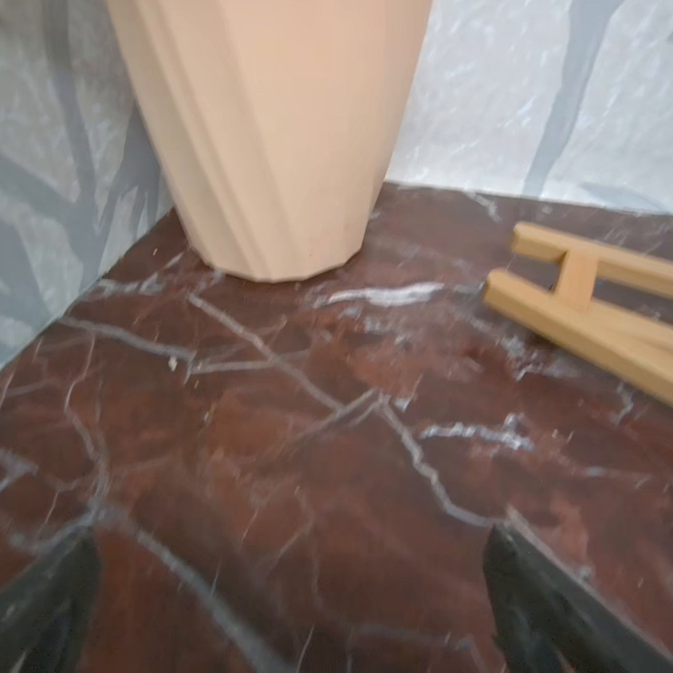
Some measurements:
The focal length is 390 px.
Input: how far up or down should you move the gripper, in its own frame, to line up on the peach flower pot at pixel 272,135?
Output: 8.1 cm up
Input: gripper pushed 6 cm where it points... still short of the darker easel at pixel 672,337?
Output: yes
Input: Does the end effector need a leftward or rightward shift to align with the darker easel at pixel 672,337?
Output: right
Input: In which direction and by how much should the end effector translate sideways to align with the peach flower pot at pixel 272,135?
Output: 0.9 cm left
